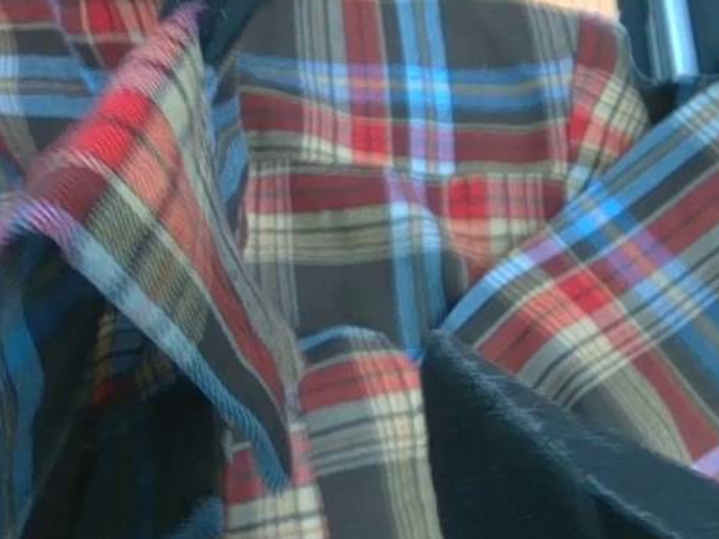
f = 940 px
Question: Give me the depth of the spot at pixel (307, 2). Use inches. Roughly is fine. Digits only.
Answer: 18

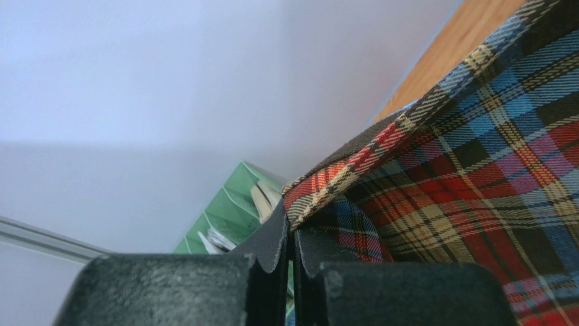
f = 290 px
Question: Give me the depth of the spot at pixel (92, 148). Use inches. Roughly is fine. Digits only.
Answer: 23

